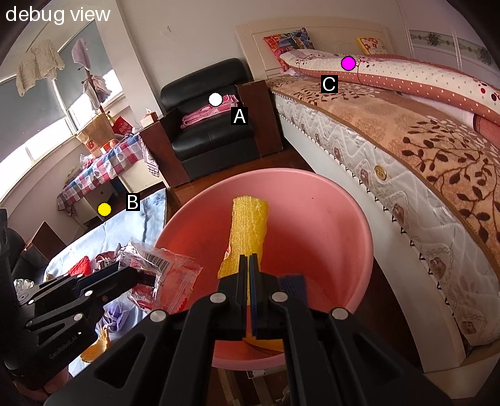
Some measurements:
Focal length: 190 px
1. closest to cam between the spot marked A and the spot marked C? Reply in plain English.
It's the spot marked C.
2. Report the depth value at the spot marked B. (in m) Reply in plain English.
About 1.74 meters.
